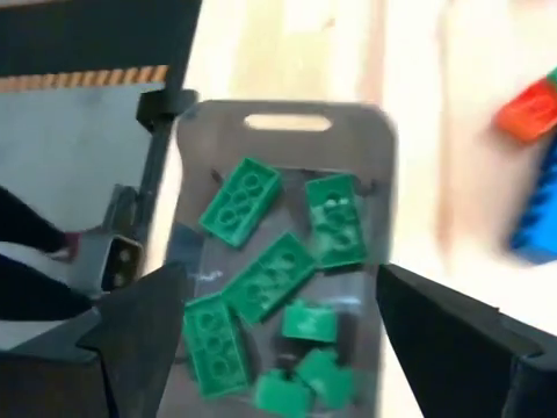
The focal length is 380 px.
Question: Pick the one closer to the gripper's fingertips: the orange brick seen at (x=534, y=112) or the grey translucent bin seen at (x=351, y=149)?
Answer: grey translucent bin

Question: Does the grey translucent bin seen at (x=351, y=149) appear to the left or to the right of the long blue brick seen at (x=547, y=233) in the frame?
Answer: left

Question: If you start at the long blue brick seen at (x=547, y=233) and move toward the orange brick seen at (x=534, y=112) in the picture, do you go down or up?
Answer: up

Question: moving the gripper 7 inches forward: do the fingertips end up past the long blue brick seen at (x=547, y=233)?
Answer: Yep.

